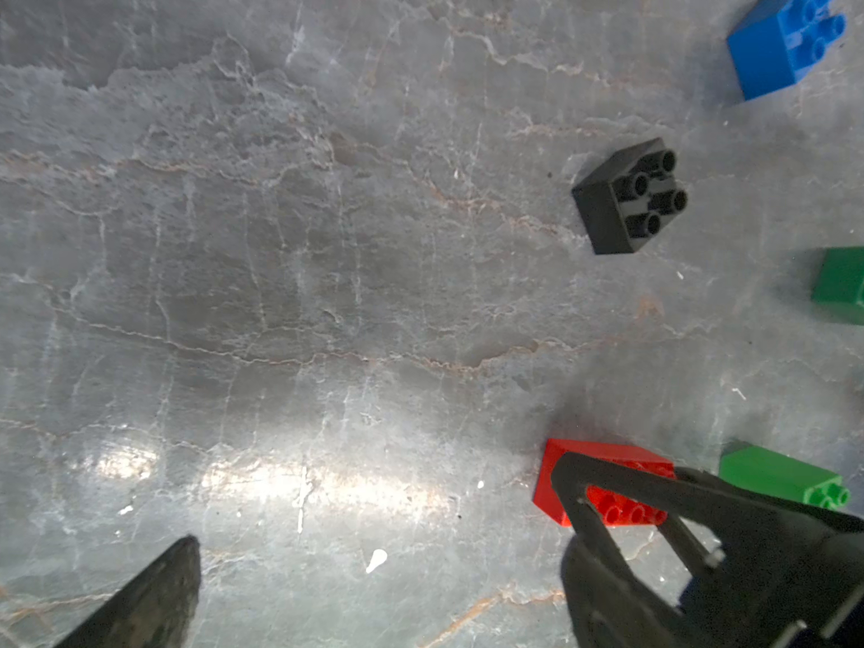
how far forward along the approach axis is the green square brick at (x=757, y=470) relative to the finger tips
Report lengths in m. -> 0.097 m
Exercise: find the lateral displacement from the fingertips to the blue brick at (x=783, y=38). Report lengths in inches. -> Right: 7.0 in
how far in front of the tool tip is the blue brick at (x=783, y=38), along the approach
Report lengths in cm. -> 13.9 cm
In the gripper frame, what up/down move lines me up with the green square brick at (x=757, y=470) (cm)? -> Down: 7.0 cm
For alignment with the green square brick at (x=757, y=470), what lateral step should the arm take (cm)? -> Right: 21.6 cm
